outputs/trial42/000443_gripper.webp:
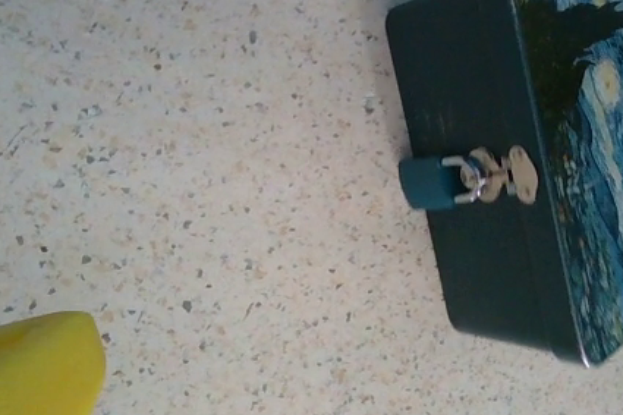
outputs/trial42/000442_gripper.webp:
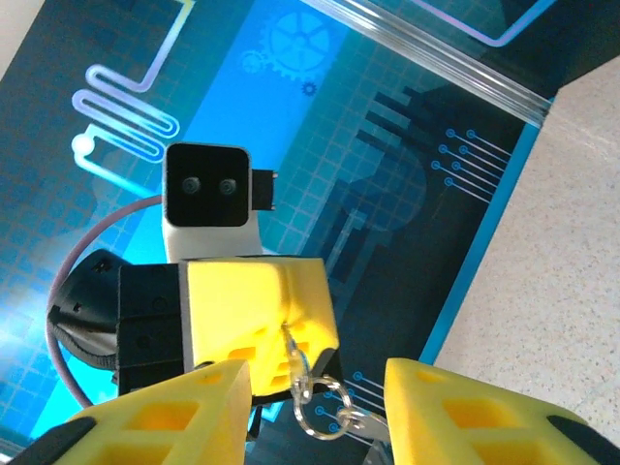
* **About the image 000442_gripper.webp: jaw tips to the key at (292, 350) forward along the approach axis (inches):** 1.1
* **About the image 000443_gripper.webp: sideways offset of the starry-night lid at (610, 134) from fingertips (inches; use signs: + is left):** -4.0
